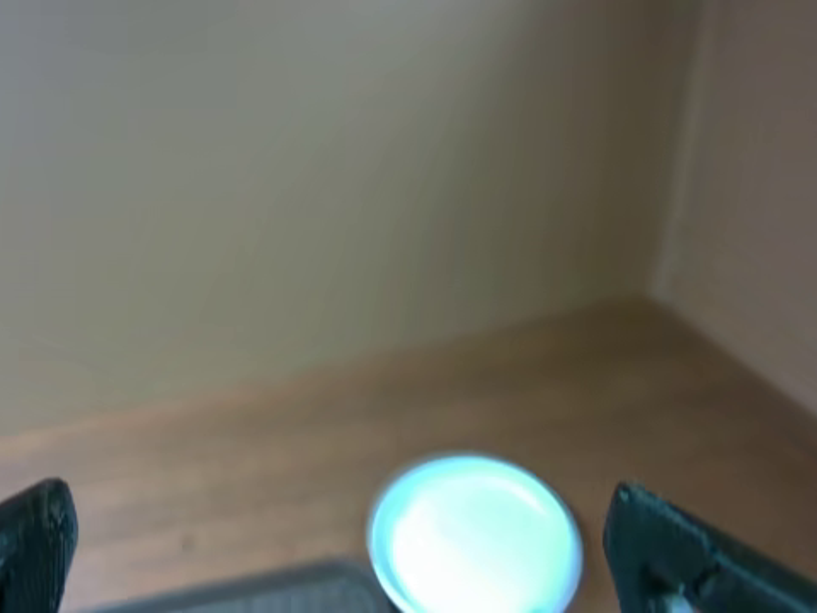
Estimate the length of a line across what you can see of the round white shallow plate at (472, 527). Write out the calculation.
Real span: about 19.0 cm
Edge pixels: (368, 533), (577, 533)
Span in the image = 577 - 368 = 209 px
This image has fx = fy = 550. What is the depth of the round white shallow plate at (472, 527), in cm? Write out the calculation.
Distance = focal length * real span / span in the image = 550 * 19.0 / 209 = 50.0 cm
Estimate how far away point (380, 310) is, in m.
0.778
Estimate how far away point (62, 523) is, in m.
0.090
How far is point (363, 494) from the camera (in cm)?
59.8
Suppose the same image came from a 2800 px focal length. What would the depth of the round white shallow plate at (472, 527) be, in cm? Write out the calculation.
Distance = focal length * real span / span in the image = 2800 * 19.0 / 209 = 254.5 cm
